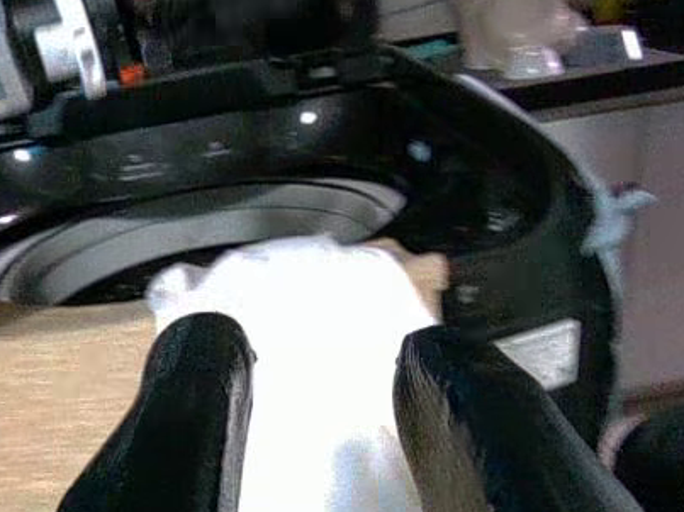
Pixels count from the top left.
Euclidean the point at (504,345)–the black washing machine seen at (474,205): 10.9 cm.
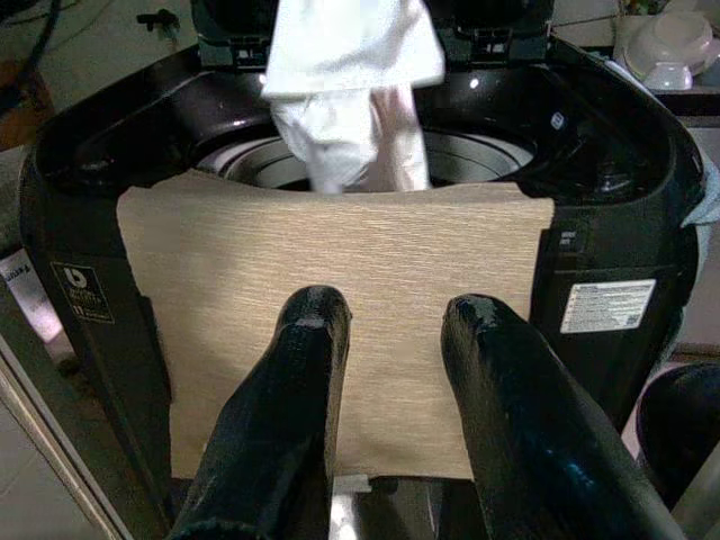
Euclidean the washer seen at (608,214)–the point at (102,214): 40.7 cm.
